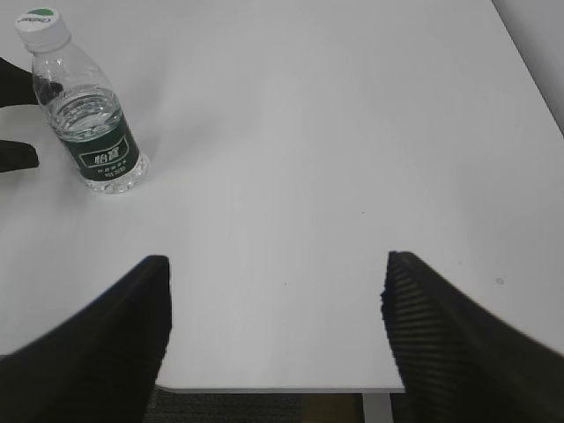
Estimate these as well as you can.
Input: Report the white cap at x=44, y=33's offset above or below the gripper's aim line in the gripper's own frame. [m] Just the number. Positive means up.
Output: +0.051
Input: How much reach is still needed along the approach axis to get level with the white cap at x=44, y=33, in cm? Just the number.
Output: 23.1
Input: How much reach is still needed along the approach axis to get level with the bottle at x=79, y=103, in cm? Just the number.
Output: 25.5
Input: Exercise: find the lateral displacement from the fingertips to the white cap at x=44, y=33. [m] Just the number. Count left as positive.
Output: +0.161
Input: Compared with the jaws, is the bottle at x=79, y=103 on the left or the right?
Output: left
